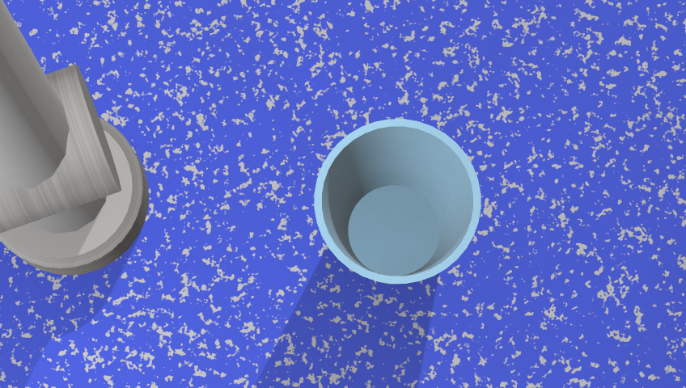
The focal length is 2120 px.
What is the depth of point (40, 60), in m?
0.94
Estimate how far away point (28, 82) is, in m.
0.72
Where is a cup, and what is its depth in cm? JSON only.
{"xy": [397, 201], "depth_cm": 92.9}
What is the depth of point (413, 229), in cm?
92.8
